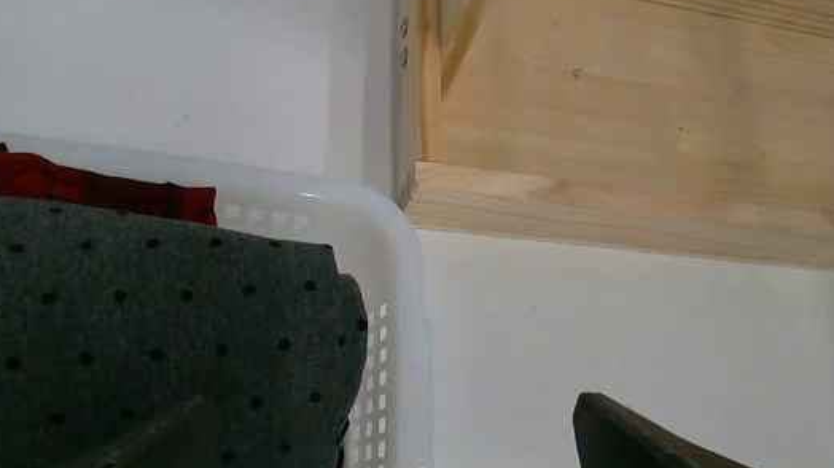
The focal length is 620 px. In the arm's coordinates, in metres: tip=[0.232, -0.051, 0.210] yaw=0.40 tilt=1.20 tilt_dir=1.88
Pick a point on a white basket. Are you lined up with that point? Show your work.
White basket: pixel (398, 427)
Where the gripper would land, going straight down: (338, 448)
Gap right in the picture ≈ 0.025 m
Gap up in the picture ≈ 0.011 m
Picture right, in the arm's axes = (cos(yaw), sin(yaw)) = (cos(0.40), sin(0.40)) = (0.921, 0.389)
Picture up, in the arm's axes = (-sin(yaw), cos(yaw)) = (-0.389, 0.921)
Move = gap right · picture right + gap up · picture up = 0.025 · (0.921, 0.389) + 0.011 · (-0.389, 0.921) = (0.019, 0.020) m
New position = tip + move = (0.232, -0.051) + (0.019, 0.020) = (0.251, -0.031) m
Distance to move = √(0.019² + 0.020²) = 0.028 m
Lined up (within 0.02 m)? 0.028 ≥ 0.02, so no
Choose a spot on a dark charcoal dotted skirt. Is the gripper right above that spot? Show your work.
Dark charcoal dotted skirt: pixel (94, 347)
Where the gripper would land, going straight down: (338, 448)
Gap right in the picture ≈ -0.085 m
Gap up in the picture ≈ 0.030 m
Picture right, in the arm's axes = (cos(yaw), sin(yaw)) = (cos(0.40), sin(0.40)) = (0.921, 0.389)
Picture up, in the arm's axes = (-sin(yaw), cos(yaw)) = (-0.389, 0.921)
Move = gap right · picture right + gap up · picture up = -0.085 · (0.921, 0.389) + 0.030 · (-0.389, 0.921) = (-0.090, -0.005) m
New position = tip + move = (0.232, -0.051) + (-0.090, -0.005) = (0.142, -0.056) m
Distance to move = √((-0.090)² + (-0.005)²) = 0.090 m
Lined up (within 0.02 m)? 0.090 ≥ 0.02, so no
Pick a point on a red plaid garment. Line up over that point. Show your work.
Red plaid garment: pixel (46, 182)
Where the gripper would land, going straight down: (338, 448)
Gap right in the picture ≈ -0.118 m
Gap up in the picture ≈ 0.103 m
Picture right, in the arm's axes = (cos(yaw), sin(yaw)) = (cos(0.40), sin(0.40)) = (0.921, 0.389)
Picture up, in the arm's axes = (-sin(yaw), cos(yaw)) = (-0.389, 0.921)
Move = gap right · picture right + gap up · picture up = -0.118 · (0.921, 0.389) + 0.103 · (-0.389, 0.921) = (-0.149, 0.049) m
New position = tip + move = (0.232, -0.051) + (-0.149, 0.049) = (0.083, -0.002) m
Distance to move = √((-0.149)² + 0.049²) = 0.157 m
Lined up before moving (within 0.02 m)? 0.157 ≥ 0.02, so no
